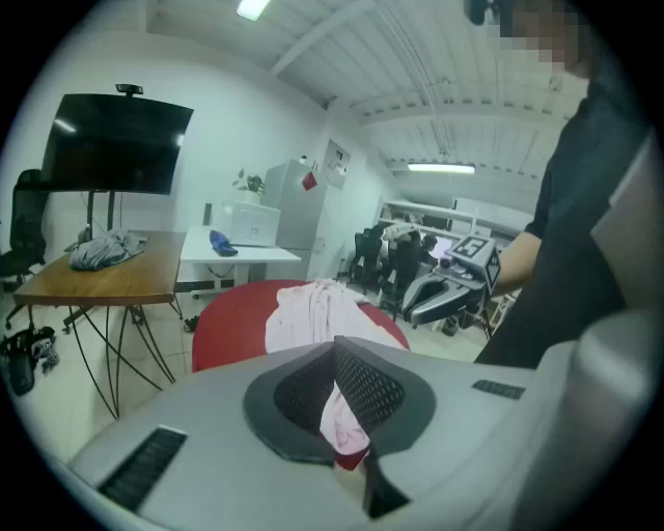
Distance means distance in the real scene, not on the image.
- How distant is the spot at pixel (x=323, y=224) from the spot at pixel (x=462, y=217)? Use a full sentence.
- The direct distance between the spot at pixel (x=462, y=217) and the spot at pixel (x=323, y=224) works out to 8 feet.
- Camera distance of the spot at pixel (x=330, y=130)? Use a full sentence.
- Looking through the camera, the spot at pixel (x=330, y=130) is about 6 feet away.
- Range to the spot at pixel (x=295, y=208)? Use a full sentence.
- Measured from the camera, the spot at pixel (x=295, y=208) is 5 feet away.
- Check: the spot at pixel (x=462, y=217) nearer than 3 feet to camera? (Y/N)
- N
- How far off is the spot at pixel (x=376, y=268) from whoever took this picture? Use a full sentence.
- The spot at pixel (x=376, y=268) is at a depth of 8 feet.
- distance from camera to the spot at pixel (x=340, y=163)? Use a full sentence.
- The distance between the lens and the spot at pixel (x=340, y=163) is 7 feet.
